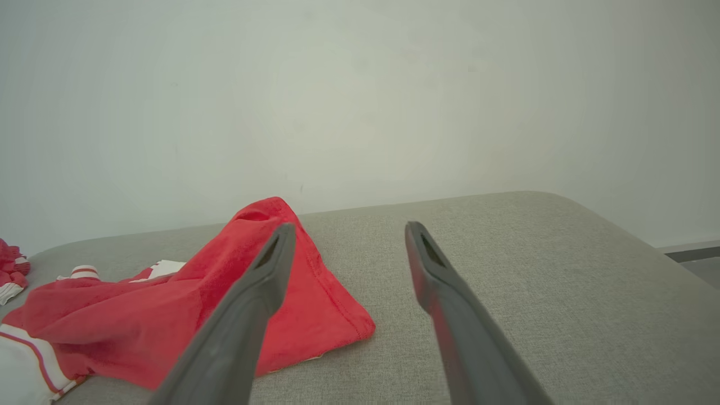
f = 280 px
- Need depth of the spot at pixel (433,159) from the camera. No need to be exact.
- Its depth is about 0.61 m.
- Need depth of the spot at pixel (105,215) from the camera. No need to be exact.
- Its depth is about 0.70 m.
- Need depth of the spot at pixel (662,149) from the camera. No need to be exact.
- Its depth is about 0.58 m.
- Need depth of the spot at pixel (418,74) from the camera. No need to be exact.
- Its depth is about 0.54 m.
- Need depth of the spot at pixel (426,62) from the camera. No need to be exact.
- Its depth is about 0.54 m.
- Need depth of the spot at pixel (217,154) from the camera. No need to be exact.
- Its depth is about 0.62 m.
